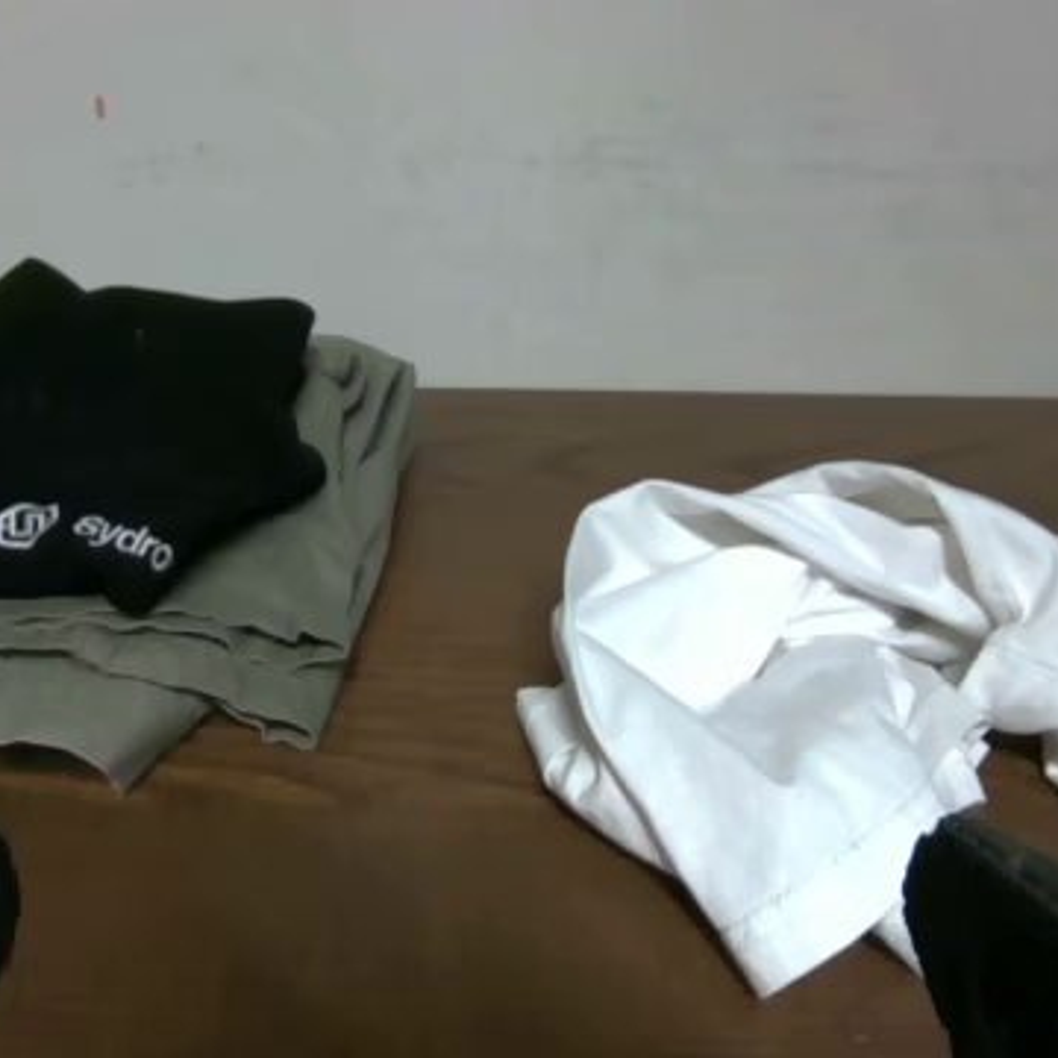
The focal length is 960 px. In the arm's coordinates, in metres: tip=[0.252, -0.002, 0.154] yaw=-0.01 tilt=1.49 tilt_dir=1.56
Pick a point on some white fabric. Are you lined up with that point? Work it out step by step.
White fabric: at (818, 621)
Where the gripper would land, going straight down: below the image
Gap right in the image ≈ 0.132 m
Gap up in the image ≈ 0.215 m
Image right, in the arm's axes = (cos(yaw), sin(yaw)) = (cos(-0.01), sin(-0.01)) = (1.000, -0.010)
Image up, in the arm's axes = (-sin(yaw), cos(yaw)) = (0.010, 1.000)
Move = gap right * image right + gap up * image up = 0.132 * (1.000, -0.010) + 0.215 * (0.010, 1.000) = (0.134, 0.214) m
Goal = tip + move = (0.252, -0.002) + (0.134, 0.214) = (0.386, 0.212) m
Length of the move = sqrt(0.134^2 + 0.214^2) = 0.252 m
Lined up (within 0.02 m)? 0.252 >= 0.02, so no
